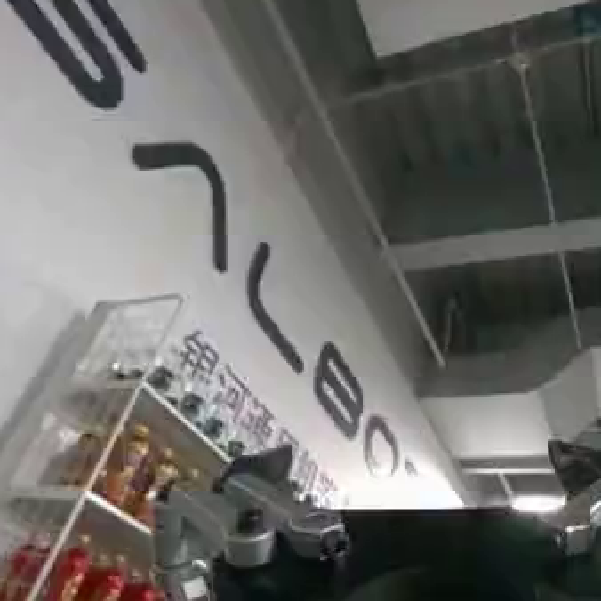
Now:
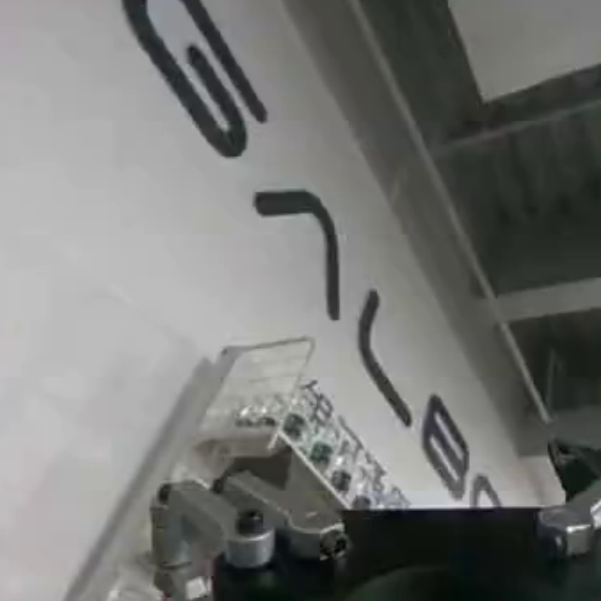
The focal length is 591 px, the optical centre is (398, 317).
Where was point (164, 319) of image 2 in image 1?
[30, 270]
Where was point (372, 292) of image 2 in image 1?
[262, 244]
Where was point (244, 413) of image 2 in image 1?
[116, 366]
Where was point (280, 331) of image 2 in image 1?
[163, 283]
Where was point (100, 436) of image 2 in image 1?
out of view
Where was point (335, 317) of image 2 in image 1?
[222, 268]
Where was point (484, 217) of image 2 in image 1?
[382, 169]
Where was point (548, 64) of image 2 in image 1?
[444, 16]
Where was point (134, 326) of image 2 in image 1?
out of view
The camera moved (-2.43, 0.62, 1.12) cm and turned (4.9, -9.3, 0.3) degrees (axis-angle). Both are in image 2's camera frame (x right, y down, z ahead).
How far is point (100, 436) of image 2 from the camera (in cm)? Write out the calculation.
Match in image 1: out of view, so can't triangulate
Depth ≈ 71.0 cm
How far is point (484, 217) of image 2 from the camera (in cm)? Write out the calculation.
Match in image 1: (382, 169)
Lens distortion: small
Without the rotation = (382, 169) rotated by (-4.9, 9.3, -0.3) degrees = (477, 221)
Shift in x = 477 - 484 = -7 px, too small to triangulate
Depth ≈ 204.5 cm
